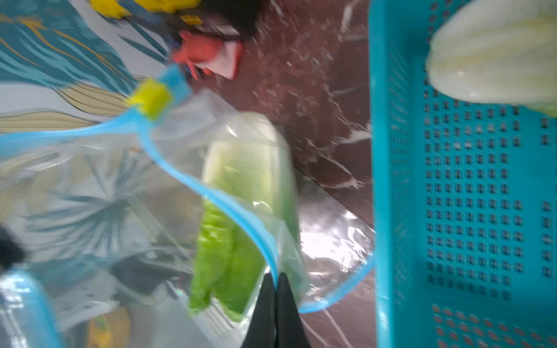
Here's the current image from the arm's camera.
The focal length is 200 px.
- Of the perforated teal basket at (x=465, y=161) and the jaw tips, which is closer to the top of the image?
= the perforated teal basket at (x=465, y=161)
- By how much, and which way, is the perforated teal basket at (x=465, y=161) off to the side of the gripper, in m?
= 0.218 right
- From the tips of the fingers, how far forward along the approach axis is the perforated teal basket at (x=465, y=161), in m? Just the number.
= 0.144
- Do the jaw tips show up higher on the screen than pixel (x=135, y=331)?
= yes
